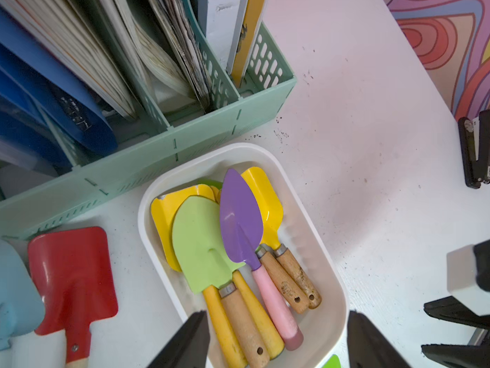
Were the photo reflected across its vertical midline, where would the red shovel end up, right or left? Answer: Right
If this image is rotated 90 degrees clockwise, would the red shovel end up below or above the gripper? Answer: Above
